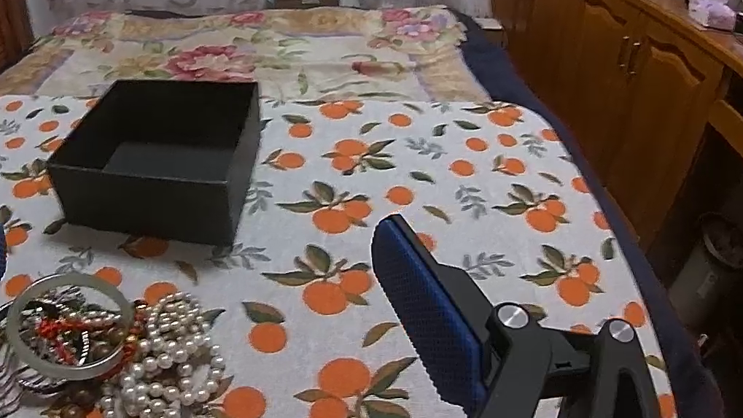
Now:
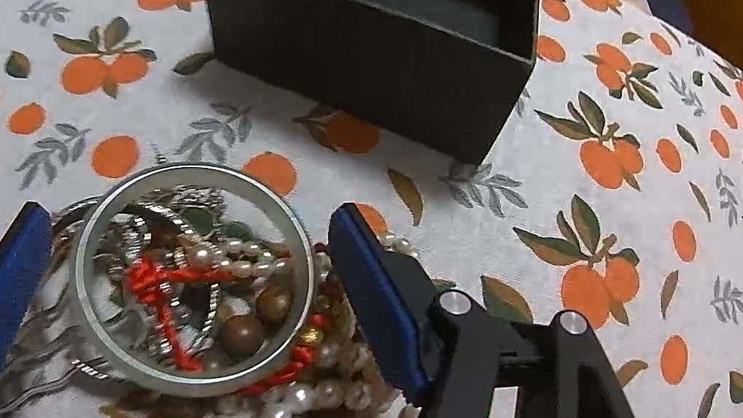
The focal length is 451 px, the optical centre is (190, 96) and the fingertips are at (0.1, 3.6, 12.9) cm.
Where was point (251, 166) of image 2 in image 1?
[95, 275]
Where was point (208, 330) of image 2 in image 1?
[85, 354]
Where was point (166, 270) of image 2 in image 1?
[57, 325]
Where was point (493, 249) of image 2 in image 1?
[247, 287]
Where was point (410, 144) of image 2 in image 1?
[187, 245]
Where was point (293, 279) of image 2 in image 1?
[123, 321]
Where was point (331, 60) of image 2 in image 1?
[127, 210]
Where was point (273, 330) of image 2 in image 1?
[117, 345]
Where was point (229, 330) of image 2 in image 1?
[96, 352]
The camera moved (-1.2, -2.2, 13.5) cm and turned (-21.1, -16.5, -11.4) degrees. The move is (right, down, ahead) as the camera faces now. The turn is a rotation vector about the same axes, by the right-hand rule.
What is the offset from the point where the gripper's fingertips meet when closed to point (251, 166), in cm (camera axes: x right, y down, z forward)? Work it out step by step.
In image 1: (95, 275)
Lens distortion: too large to triangulate
Depth by eye ≈ 16.7 cm
Right of the camera = (x - centre x) * depth / focal length = (251 - 190) * 16.7 / 451 = 2.3 cm
Down from the camera = (y - centre y) * depth / focal length = (166 - 96) * 16.7 / 451 = 2.6 cm
Offset = (right, down, depth) - fingertips = (2.3, 2.6, 16.7) - (0.1, 3.6, 12.9) = (2.2, -1.0, 3.8) cm
Between the fingers? no
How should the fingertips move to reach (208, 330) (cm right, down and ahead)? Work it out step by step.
In image 1: (85, 354)
Lens distortion: too large to triangulate
Depth by eye ≈ 12.3 cm
Right of the camera ≈ 0.6 cm
Down from the camera ≈ 7.1 cm
Offset = (right, down, depth) - fingertips = (0.6, 7.1, 12.3) - (0.1, 3.6, 12.9) = (0.5, 3.5, -0.6) cm
Between the fingers? no
